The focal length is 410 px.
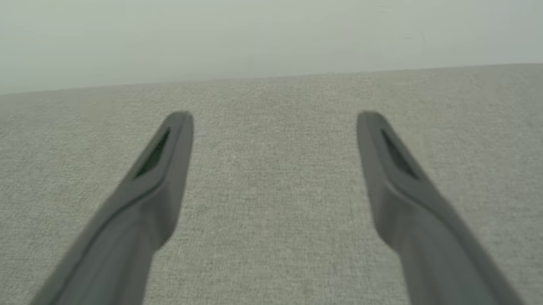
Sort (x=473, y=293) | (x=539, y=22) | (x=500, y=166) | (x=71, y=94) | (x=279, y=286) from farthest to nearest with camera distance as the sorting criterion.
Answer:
(x=539, y=22) > (x=71, y=94) > (x=500, y=166) > (x=279, y=286) > (x=473, y=293)

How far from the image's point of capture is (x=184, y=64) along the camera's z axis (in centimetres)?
67.4

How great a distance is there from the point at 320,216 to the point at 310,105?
15.0 centimetres

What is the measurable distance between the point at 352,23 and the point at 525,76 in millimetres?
263

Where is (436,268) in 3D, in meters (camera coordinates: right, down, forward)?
(0.027, 0.019, 0.070)

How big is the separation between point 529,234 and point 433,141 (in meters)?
0.10

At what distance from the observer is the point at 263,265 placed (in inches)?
10.20

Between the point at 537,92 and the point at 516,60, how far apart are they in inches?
10.63

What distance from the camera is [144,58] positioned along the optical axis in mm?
675

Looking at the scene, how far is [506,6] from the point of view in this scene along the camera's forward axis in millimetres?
573

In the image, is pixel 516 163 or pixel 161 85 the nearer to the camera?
pixel 516 163

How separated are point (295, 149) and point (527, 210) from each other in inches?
6.65

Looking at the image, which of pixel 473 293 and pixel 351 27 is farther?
pixel 351 27

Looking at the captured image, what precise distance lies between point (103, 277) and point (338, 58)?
2.027 feet

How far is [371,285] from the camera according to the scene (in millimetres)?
242

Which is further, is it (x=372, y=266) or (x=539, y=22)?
(x=539, y=22)

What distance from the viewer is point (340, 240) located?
267 mm

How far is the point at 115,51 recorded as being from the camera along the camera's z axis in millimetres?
672

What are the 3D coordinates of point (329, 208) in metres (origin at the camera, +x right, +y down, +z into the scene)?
(0.039, 0.038, 0.289)

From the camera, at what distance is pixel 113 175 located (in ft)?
1.11

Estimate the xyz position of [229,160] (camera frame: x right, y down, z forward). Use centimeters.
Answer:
(-3.5, 0.6, 34.0)

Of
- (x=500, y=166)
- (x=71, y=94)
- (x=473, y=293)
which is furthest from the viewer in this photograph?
(x=71, y=94)

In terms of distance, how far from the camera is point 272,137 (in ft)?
1.19
